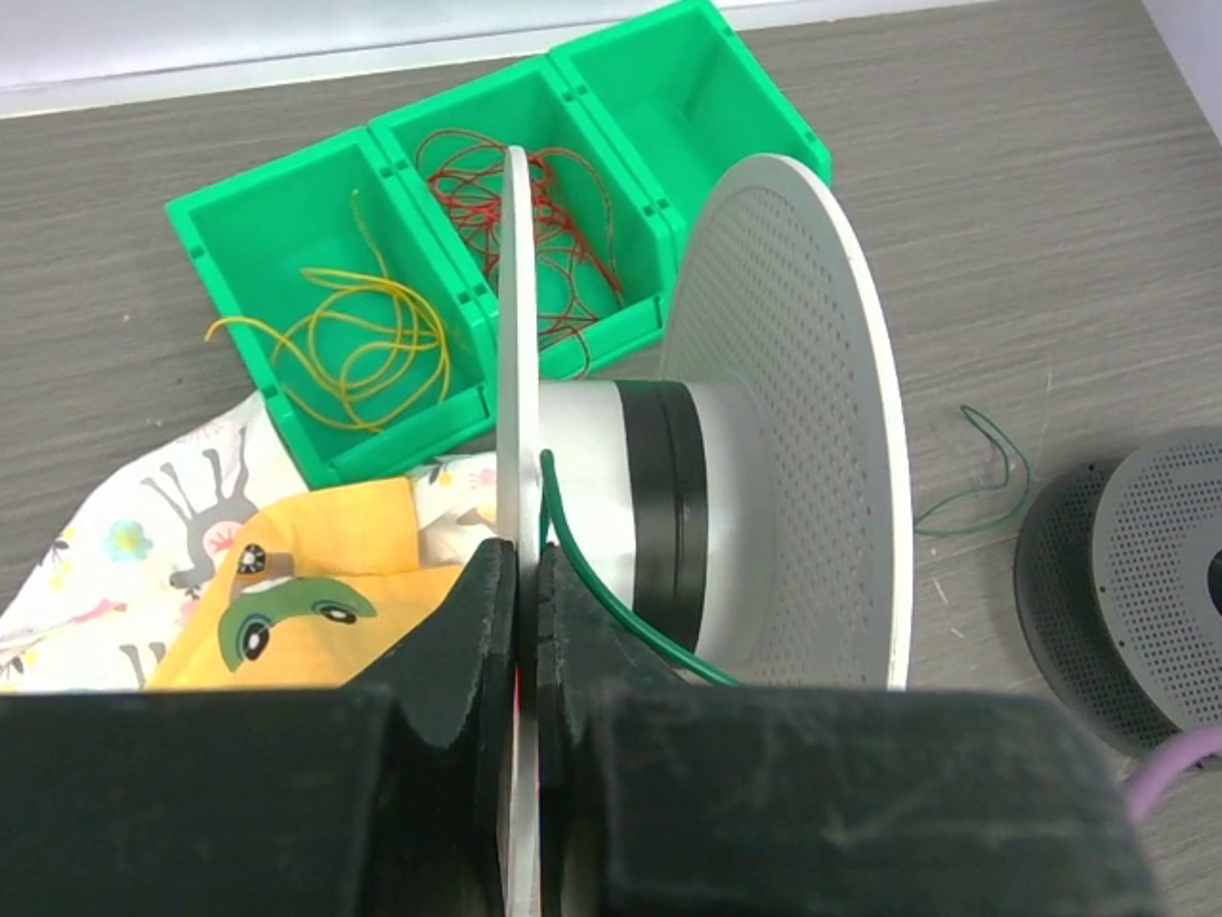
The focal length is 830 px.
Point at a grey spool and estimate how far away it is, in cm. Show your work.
Position in the image: (1056, 600)
Edges: (1055, 479), (1114, 746)
Size in the image = √((1114 − 1055)² + (746 − 479)²) = 273 px
Actual size ≈ 16.7 cm
Distance = focal length × actual size ÷ size in the image = 830 × 16.7 ÷ 273 = 50.8 cm
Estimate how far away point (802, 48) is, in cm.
62.9
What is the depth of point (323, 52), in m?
0.58
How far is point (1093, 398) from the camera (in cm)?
56.8
